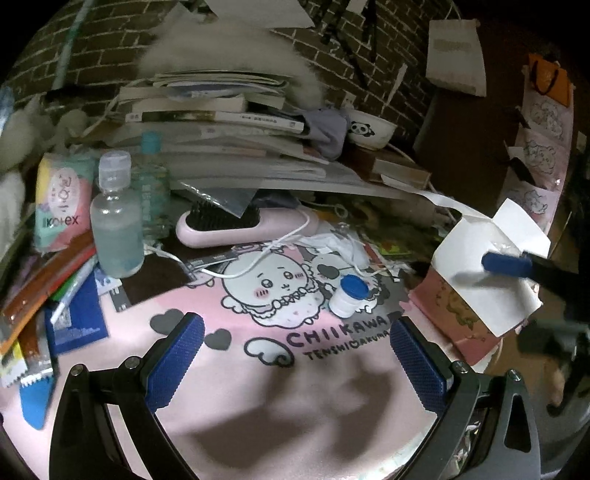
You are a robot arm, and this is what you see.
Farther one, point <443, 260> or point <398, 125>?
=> point <398, 125>
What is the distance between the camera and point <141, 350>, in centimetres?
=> roughly 12.4 cm
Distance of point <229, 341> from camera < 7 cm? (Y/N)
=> N
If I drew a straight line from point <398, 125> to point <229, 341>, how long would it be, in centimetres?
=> roughly 85.2 cm
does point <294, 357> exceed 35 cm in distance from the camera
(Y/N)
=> N
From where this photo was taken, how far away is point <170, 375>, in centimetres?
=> roughly 7.0 cm
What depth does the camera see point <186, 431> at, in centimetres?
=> roughly 9.5 cm
